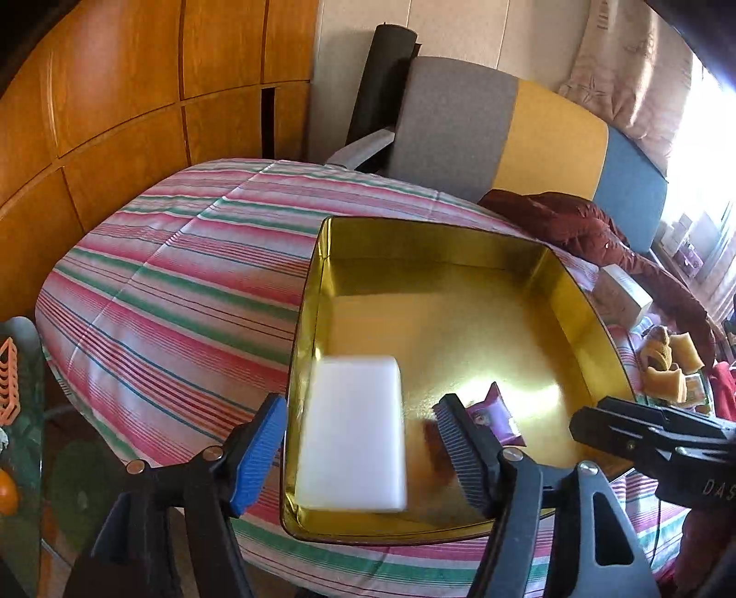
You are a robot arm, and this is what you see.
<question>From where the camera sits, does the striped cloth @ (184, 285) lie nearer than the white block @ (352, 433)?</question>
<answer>Nope.</answer>
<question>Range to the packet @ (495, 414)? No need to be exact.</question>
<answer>175 mm.</answer>
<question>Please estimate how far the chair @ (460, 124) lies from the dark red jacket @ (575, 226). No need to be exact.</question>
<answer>601 mm.</answer>
